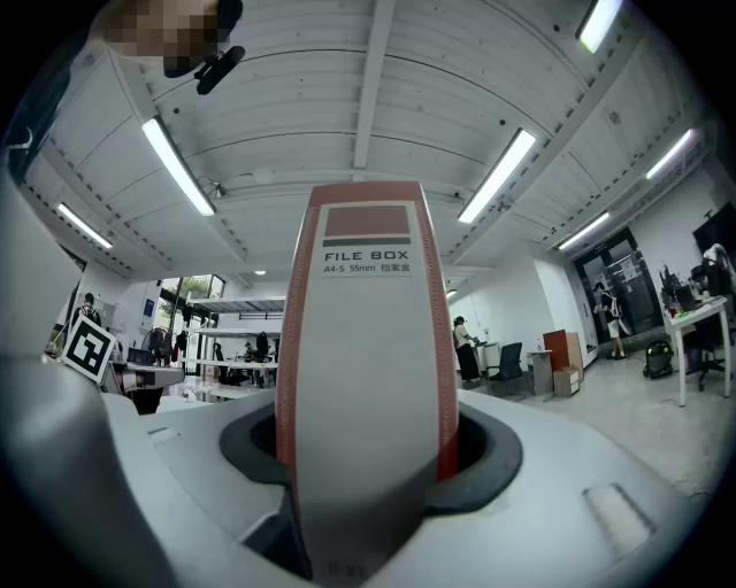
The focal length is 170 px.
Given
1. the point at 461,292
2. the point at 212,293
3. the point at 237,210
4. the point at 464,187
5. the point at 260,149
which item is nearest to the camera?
the point at 260,149

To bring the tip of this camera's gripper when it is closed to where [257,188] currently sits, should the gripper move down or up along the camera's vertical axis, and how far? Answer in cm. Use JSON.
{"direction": "up", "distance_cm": 129.2}

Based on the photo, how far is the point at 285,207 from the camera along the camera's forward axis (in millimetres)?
1996

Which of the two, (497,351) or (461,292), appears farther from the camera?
(461,292)

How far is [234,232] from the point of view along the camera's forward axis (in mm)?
2230

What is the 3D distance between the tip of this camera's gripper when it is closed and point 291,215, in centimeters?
254.4

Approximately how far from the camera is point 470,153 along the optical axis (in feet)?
4.602

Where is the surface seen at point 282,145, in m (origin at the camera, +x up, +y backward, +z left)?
(1.434, -1.269, 0.811)

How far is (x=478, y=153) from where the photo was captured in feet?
4.549

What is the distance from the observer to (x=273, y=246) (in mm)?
2702

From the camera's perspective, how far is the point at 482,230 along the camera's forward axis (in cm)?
238.6

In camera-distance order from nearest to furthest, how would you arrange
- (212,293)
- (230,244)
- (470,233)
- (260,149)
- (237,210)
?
(260,149)
(237,210)
(230,244)
(470,233)
(212,293)

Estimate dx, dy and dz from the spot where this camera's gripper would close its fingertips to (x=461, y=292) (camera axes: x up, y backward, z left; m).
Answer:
(0.126, -4.487, -2.676)

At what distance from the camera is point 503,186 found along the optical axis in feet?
5.729

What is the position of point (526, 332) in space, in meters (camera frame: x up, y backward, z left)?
(-0.717, -2.613, -3.020)

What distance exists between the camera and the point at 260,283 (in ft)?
17.109

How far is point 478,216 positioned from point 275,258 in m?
3.430

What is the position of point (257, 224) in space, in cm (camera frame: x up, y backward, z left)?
(101.9, -218.5, 159.2)

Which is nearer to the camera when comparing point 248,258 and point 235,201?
point 235,201

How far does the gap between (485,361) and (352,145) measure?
184.30 inches

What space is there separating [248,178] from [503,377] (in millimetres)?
4476

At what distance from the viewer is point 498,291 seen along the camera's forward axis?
333.8cm

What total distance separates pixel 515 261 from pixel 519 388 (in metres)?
2.523

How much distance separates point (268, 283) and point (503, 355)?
20.627ft

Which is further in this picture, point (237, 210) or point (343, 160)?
point (237, 210)

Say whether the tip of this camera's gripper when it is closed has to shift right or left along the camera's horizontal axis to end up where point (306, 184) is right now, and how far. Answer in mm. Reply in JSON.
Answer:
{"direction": "left", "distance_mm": 679}

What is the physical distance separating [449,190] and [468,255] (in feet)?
6.118
